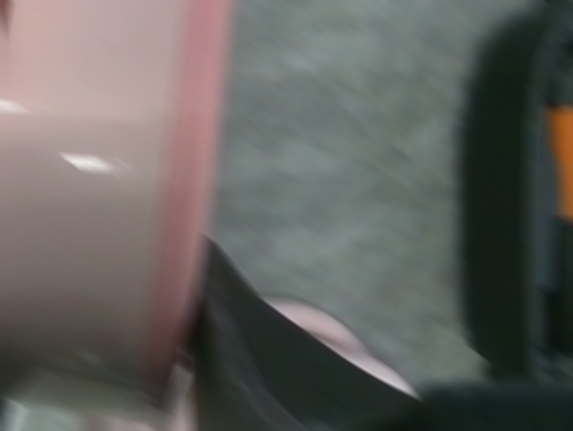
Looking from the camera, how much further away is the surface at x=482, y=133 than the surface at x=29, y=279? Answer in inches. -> About 5.2 inches further away.
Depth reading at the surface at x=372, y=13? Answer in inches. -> Around 8.7 inches.
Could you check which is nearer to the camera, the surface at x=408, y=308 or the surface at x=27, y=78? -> The surface at x=27, y=78.
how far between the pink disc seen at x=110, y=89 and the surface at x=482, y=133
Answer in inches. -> I'd say 6.3 inches.
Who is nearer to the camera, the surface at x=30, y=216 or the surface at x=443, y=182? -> The surface at x=30, y=216.
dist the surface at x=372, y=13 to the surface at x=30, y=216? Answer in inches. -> Estimated: 5.9 inches.
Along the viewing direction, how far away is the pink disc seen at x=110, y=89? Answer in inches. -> Close to 3.7 inches.
